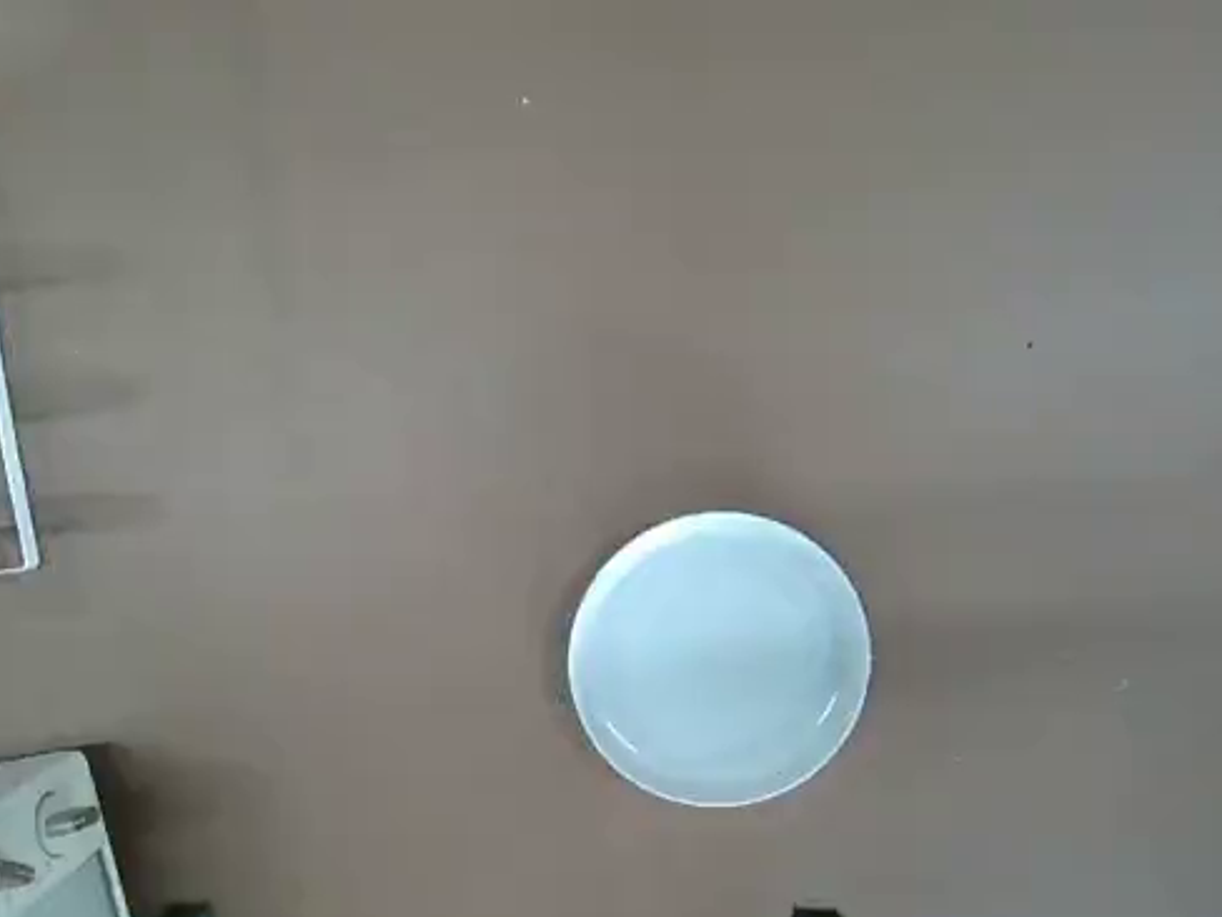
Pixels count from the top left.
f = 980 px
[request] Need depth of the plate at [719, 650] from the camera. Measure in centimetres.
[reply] 61.3 centimetres
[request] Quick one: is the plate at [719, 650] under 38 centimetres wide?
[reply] yes
